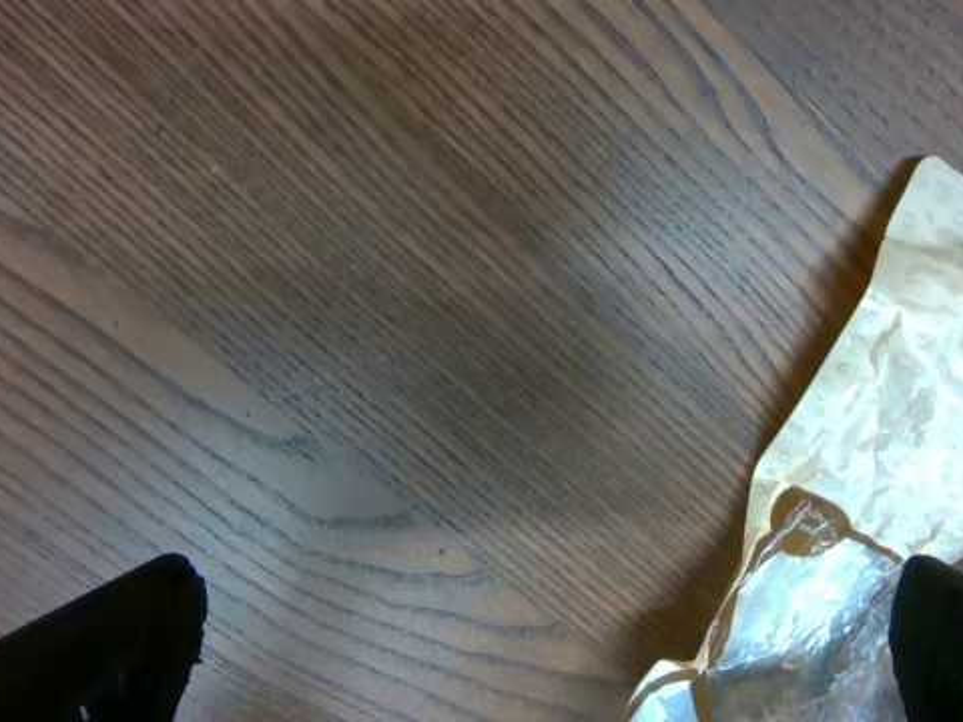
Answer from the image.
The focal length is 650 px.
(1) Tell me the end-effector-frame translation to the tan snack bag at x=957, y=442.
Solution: 11.4 centimetres to the right, 2.3 centimetres down, 7.6 centimetres forward
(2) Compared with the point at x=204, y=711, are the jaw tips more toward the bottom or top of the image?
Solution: top
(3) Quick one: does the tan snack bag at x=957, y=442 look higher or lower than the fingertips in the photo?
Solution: higher
